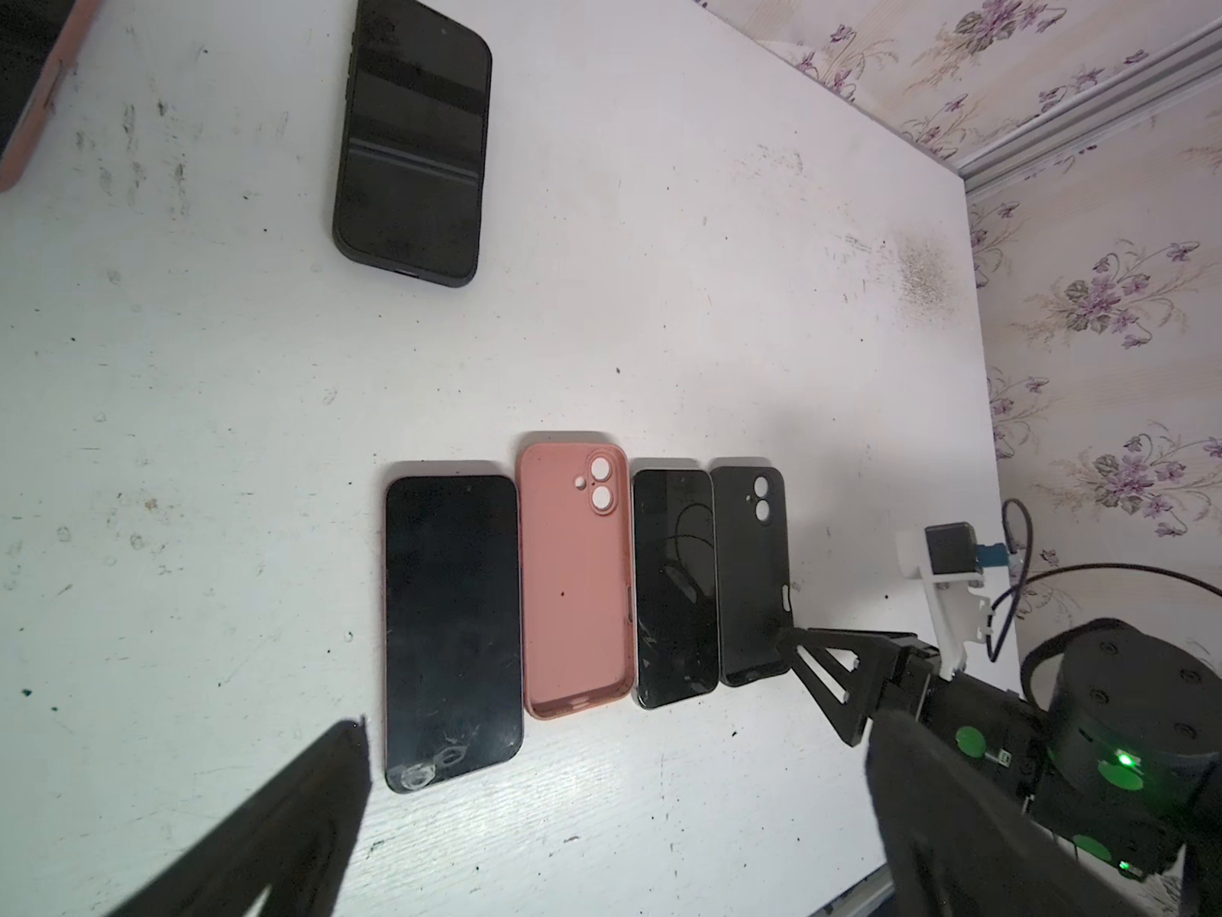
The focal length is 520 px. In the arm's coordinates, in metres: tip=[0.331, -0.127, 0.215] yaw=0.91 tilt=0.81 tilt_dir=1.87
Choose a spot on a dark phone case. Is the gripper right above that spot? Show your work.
Dark phone case: at (753, 575)
Spot straight below the gripper: (414, 624)
Gap right in the image ≈ 0.248 m
Gap up in the image ≈ 0.015 m
Image right, in the arm's axes = (cos(yaw), sin(yaw)) = (cos(0.91), sin(0.91)) = (0.614, 0.790)
Image up, in the arm's axes = (-sin(yaw), cos(yaw)) = (-0.790, 0.614)
Move = gap right * image right + gap up * image up = 0.248 * (0.614, 0.790) + 0.015 * (-0.790, 0.614) = (0.140, 0.205) m
Target = tip + move = (0.331, -0.127) + (0.140, 0.205) = (0.471, 0.078) m
Distance to move = sqrt(0.140^2 + 0.205^2) = 0.248 m
Lined up (within 0.02 m)? 0.248 >= 0.02, so no
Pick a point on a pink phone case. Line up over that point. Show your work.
Pink phone case: at (575, 536)
Spot straight below the gripper: (414, 624)
Gap right in the image ≈ 0.094 m
Gap up in the image ≈ 0.042 m
Image right, in the arm's axes = (cos(yaw), sin(yaw)) = (cos(0.91), sin(0.91)) = (0.614, 0.790)
Image up, in the arm's axes = (-sin(yaw), cos(yaw)) = (-0.790, 0.614)
Move = gap right * image right + gap up * image up = 0.094 * (0.614, 0.790) + 0.042 * (-0.790, 0.614) = (0.025, 0.100) m
Target = tip + move = (0.331, -0.127) + (0.025, 0.100) = (0.356, -0.027) m
Distance to move = sqrt(0.025^2 + 0.100^2) = 0.103 m
Lined up to begin with (within 0.02 m)? 0.103 >= 0.02, so no
